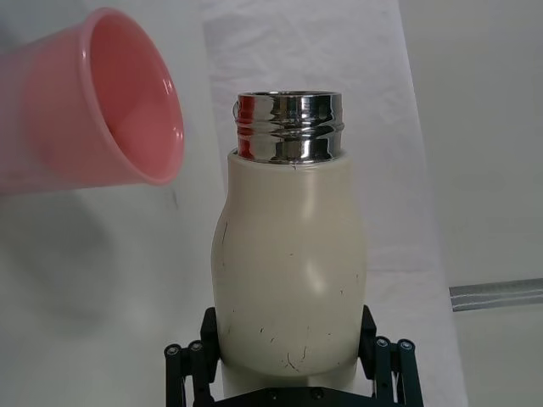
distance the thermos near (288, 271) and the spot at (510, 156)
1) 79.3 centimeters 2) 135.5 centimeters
1

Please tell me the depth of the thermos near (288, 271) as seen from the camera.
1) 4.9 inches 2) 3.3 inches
1

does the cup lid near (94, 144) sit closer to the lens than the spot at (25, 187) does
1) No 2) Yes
2

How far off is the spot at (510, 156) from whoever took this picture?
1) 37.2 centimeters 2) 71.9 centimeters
2

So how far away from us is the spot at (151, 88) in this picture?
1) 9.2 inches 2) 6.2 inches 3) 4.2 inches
2

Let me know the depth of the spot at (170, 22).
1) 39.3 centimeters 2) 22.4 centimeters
1

